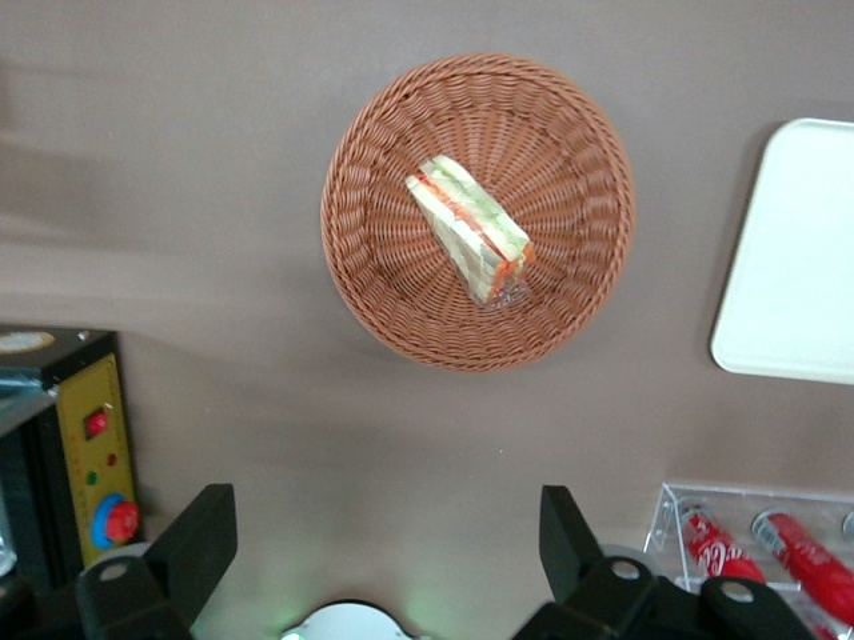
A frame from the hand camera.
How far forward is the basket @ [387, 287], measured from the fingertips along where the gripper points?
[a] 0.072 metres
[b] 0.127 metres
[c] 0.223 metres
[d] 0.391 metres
d

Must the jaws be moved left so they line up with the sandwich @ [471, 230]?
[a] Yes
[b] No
b

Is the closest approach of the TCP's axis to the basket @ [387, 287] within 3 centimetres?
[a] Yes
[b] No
b

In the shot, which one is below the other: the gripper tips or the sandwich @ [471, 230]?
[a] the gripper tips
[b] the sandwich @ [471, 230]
a

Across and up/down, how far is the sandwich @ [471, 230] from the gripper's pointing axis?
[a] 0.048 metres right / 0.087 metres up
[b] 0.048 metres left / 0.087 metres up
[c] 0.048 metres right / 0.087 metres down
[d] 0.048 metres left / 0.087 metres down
a

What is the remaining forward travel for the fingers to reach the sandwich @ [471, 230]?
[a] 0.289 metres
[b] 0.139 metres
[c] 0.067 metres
a

